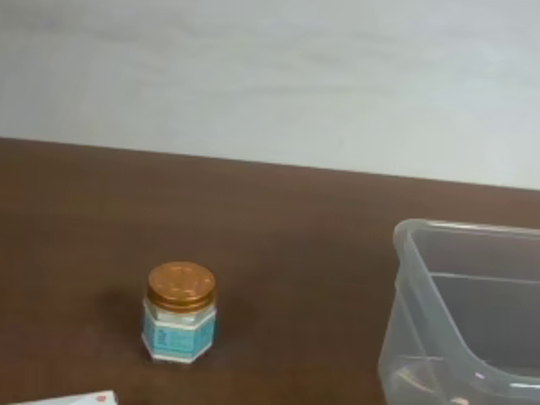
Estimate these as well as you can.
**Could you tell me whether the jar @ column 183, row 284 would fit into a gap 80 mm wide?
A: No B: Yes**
B

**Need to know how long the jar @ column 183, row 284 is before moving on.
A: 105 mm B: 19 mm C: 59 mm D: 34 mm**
C

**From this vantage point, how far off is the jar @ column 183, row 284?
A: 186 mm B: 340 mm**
B

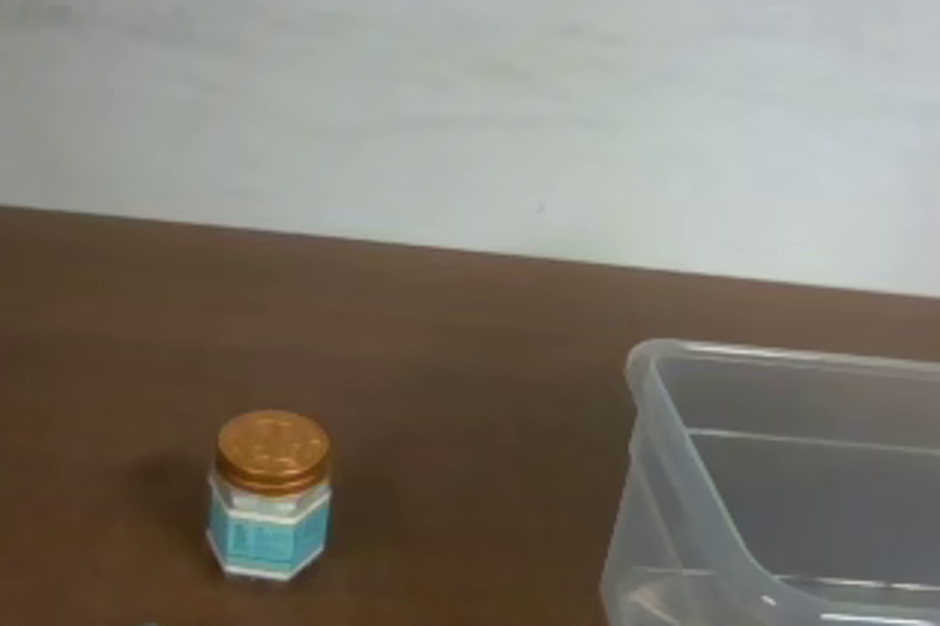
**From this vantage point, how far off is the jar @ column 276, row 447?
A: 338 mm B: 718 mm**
A

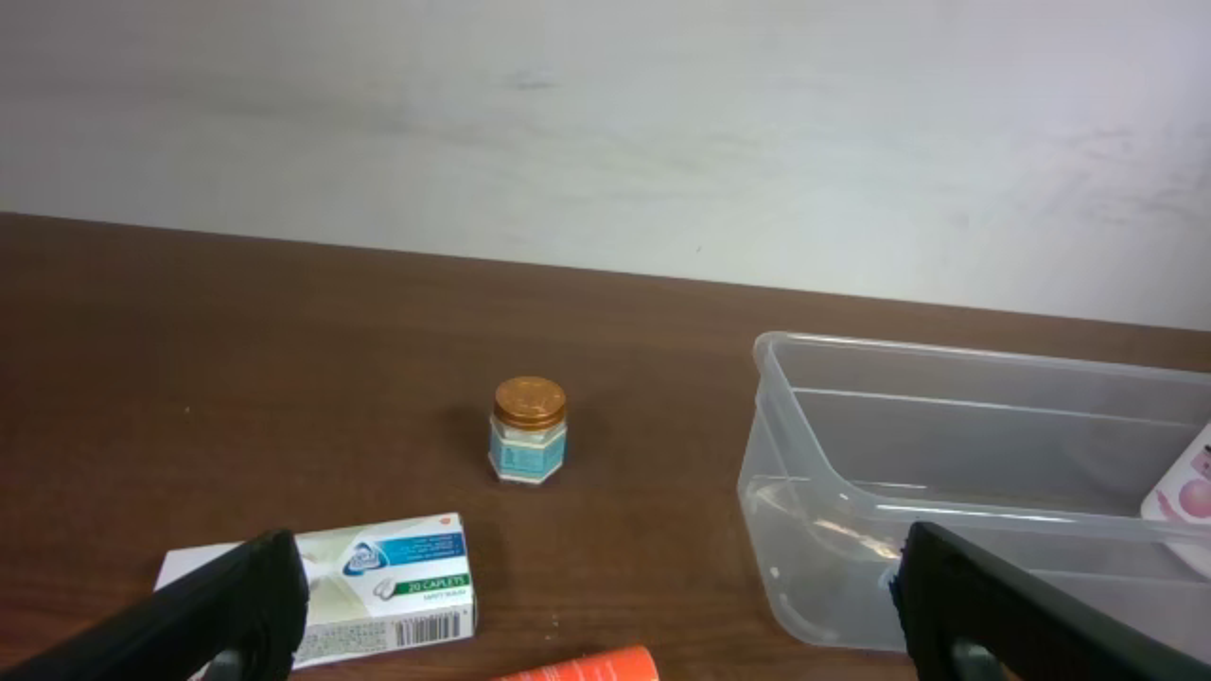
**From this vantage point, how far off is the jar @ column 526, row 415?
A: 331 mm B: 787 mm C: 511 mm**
A

